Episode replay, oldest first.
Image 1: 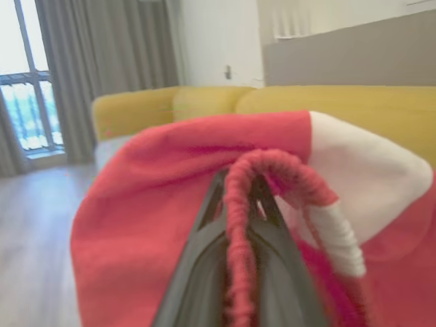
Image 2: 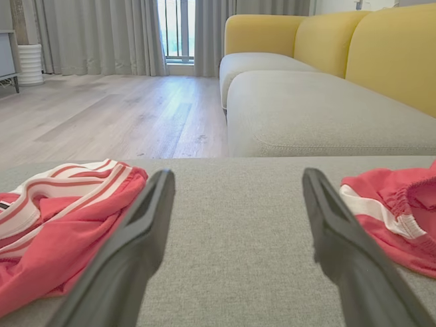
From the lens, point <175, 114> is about 2.2 meters away.
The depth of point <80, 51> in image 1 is 3.2 meters.
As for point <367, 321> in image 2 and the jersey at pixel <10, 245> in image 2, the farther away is the jersey at pixel <10, 245> in image 2.
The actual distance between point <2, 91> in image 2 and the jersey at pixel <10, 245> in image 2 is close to 3.1 meters.
